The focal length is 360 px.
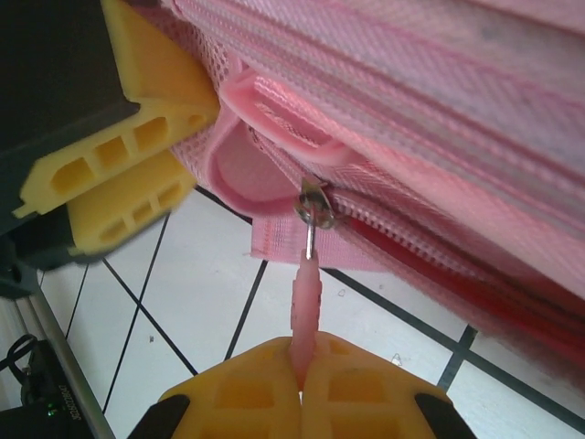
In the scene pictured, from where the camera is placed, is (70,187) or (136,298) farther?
(136,298)

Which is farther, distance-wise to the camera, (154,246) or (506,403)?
(154,246)

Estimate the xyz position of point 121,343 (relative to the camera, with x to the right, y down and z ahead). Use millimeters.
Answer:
(-132, 92, 276)

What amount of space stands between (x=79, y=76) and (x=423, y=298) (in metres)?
0.128

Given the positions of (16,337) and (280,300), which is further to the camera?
(16,337)

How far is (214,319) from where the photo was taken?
0.210 metres

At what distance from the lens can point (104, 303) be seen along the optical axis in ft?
0.989

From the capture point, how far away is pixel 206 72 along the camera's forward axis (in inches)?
3.93

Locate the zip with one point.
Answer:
(430, 247)

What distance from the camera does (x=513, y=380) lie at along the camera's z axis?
0.115 m

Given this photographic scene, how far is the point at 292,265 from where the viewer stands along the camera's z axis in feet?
0.584

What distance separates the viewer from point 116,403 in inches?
10.68

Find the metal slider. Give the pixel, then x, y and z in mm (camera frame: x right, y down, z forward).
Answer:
(315, 208), at (5, -3, 83)

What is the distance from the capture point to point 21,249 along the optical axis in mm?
108

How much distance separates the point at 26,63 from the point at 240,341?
15.6 centimetres

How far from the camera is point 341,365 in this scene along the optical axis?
73 millimetres

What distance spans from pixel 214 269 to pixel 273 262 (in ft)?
0.156

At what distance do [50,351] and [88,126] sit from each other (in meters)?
0.371

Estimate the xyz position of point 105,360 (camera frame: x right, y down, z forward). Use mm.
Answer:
(-151, 111, 289)
